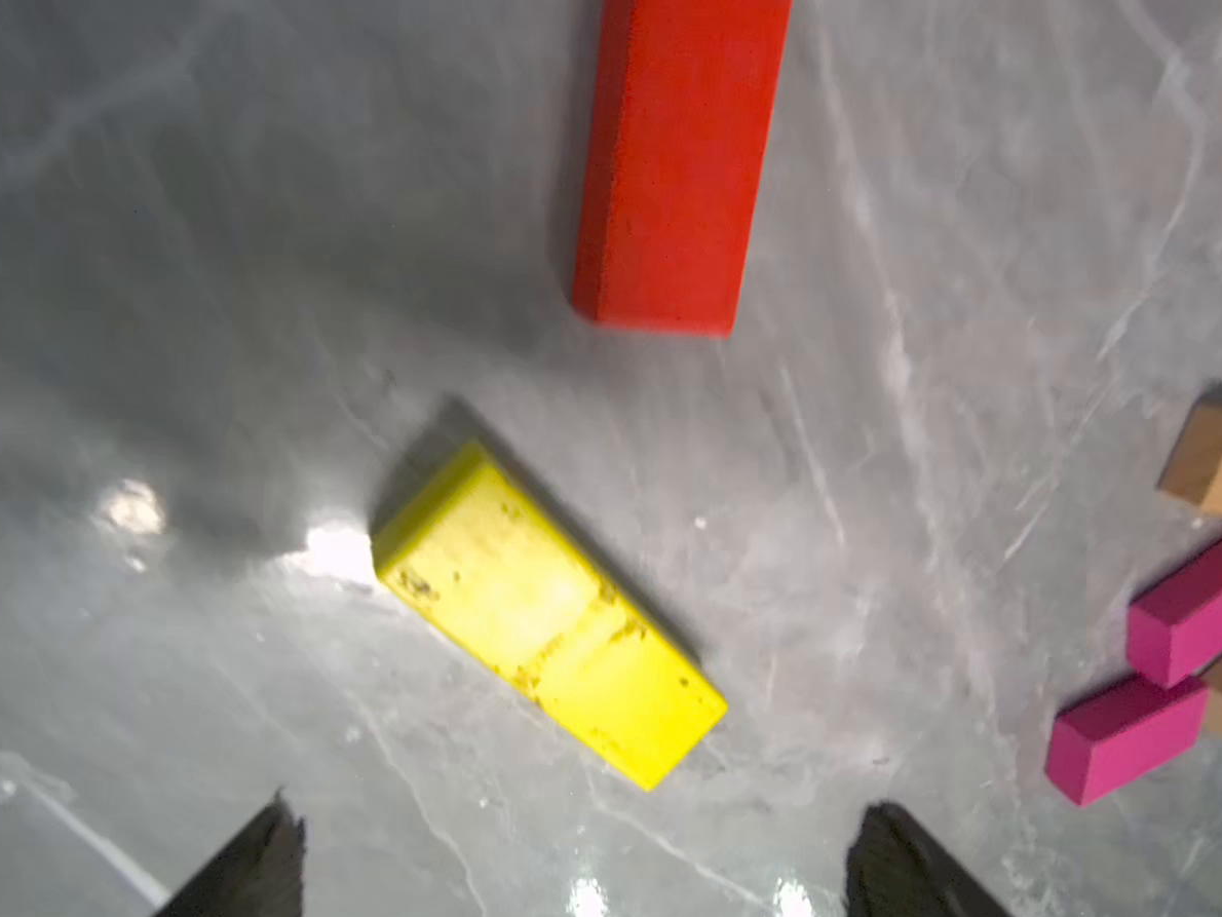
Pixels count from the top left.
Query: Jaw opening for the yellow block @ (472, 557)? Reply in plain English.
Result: Close to 28 mm.
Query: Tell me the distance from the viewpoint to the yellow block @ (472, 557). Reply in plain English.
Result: Close to 130 mm.
